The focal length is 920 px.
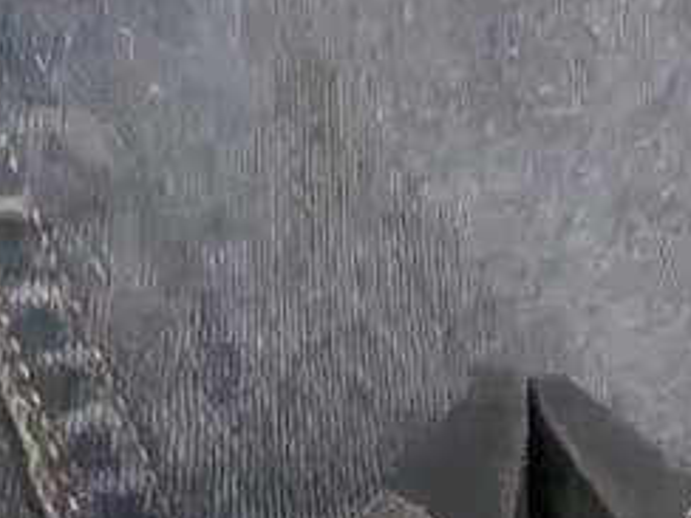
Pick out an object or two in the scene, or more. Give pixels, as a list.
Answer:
- stitched back pocket [372, 168]

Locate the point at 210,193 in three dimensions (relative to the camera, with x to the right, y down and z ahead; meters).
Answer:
(-0.017, -0.009, 0.124)

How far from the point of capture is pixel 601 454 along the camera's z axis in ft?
0.262

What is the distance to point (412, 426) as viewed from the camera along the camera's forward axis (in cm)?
12.1

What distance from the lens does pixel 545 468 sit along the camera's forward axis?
0.088m

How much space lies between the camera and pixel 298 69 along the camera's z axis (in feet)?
0.436

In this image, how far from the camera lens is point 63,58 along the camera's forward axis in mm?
123

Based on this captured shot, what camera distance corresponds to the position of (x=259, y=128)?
0.129 metres

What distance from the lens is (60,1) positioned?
0.125 meters

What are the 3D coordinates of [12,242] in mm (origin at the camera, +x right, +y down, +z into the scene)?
(-40, -2, 115)

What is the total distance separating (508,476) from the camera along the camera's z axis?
0.250ft
